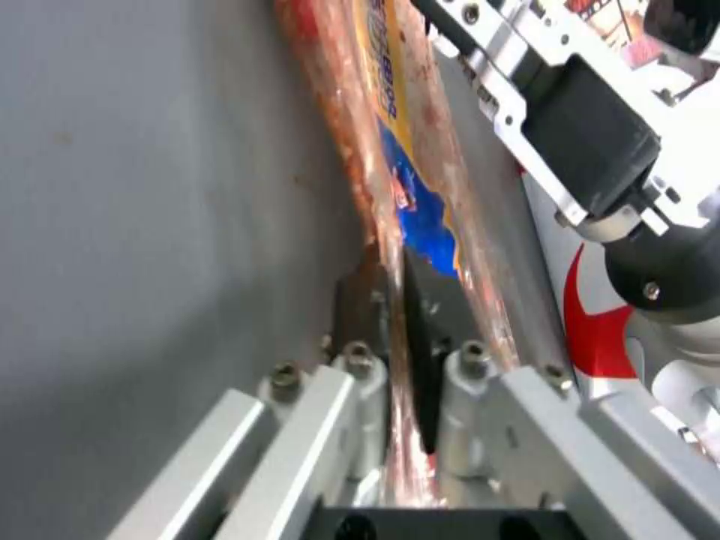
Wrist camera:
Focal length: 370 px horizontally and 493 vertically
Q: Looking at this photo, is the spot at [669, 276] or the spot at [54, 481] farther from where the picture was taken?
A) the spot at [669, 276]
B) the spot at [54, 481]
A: A) the spot at [669, 276]
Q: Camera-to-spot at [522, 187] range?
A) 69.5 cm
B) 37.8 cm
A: B) 37.8 cm
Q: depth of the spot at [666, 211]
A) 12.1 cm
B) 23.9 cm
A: A) 12.1 cm
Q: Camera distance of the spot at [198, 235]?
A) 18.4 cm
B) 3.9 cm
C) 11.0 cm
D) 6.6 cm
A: C) 11.0 cm
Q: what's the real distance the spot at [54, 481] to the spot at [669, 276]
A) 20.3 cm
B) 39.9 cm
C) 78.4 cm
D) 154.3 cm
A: A) 20.3 cm
